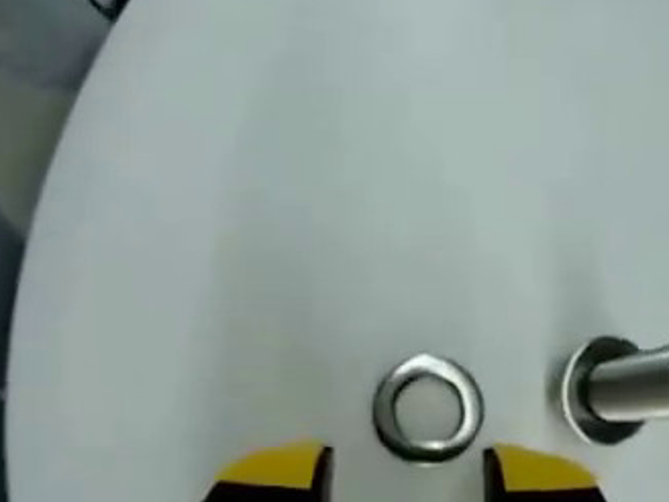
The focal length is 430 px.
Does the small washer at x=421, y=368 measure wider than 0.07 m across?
no
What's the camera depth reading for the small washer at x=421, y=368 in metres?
0.138 m
